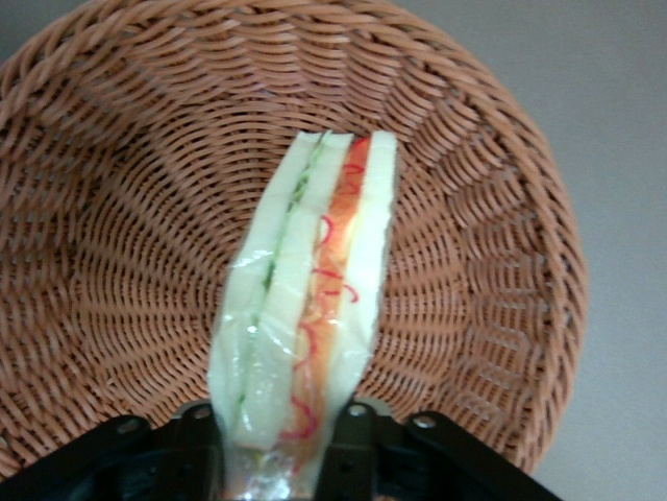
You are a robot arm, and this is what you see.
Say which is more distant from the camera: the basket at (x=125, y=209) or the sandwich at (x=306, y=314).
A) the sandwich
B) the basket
B)
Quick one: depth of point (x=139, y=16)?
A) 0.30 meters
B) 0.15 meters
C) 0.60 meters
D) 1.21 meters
B)
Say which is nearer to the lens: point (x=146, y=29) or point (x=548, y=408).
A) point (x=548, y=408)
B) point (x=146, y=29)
B)
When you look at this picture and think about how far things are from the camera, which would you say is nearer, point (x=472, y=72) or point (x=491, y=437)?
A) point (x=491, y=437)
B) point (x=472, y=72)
B)
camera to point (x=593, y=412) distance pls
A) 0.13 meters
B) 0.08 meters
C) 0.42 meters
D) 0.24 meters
D)
